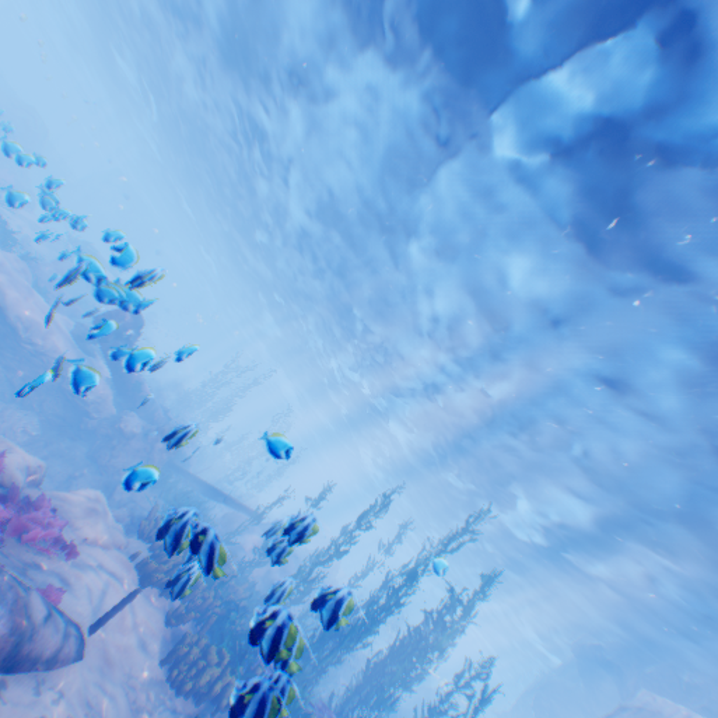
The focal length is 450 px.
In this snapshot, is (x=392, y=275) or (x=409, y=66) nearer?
(x=409, y=66)

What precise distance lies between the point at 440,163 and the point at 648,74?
5905 millimetres

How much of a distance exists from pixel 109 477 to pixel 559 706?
88.2ft

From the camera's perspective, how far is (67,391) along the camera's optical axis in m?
17.2

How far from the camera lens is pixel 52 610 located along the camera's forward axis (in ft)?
20.2

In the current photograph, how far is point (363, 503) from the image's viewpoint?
219 feet

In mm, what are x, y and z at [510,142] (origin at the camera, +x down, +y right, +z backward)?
(-5006, 3541, -10853)

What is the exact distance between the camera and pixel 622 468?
13.8 m

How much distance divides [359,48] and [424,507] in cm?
3256

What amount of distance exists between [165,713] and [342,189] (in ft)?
56.9

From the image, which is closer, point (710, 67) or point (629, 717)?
point (710, 67)

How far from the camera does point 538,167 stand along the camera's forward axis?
34.7 ft

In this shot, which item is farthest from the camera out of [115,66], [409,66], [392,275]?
[115,66]

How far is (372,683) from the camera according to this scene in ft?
39.8

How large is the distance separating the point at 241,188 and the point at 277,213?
458 cm

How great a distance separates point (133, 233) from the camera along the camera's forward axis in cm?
5746

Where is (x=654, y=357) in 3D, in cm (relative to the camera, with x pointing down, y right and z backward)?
(1, 708, -1070)

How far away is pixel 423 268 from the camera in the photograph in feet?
55.3

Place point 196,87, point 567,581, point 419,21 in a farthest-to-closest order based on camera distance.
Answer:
point 196,87, point 567,581, point 419,21

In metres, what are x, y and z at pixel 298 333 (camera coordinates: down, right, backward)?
(-1.97, -5.10, -38.50)

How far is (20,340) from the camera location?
16.5 metres

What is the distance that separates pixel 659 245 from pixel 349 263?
14.6 metres

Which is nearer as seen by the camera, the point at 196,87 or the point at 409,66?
the point at 409,66
